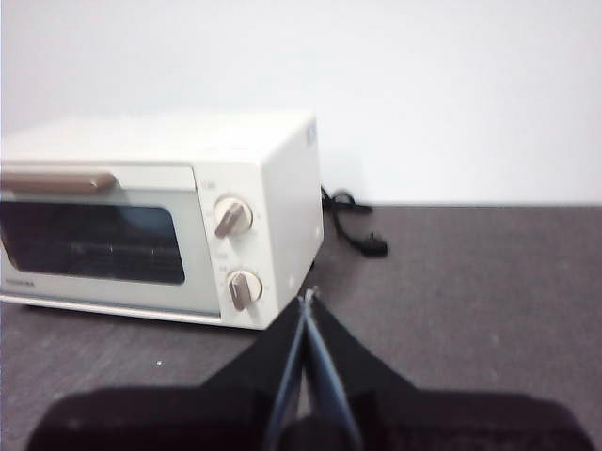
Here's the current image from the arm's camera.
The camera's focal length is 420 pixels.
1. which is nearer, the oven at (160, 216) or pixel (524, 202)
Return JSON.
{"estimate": "oven at (160, 216)"}
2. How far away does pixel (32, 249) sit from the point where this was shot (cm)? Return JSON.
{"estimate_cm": 47.9}
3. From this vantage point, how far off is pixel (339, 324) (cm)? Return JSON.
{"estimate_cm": 10.6}
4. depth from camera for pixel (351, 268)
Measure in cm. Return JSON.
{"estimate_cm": 58.5}
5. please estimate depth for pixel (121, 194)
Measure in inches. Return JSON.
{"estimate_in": 15.8}
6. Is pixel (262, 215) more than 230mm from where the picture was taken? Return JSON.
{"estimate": true}
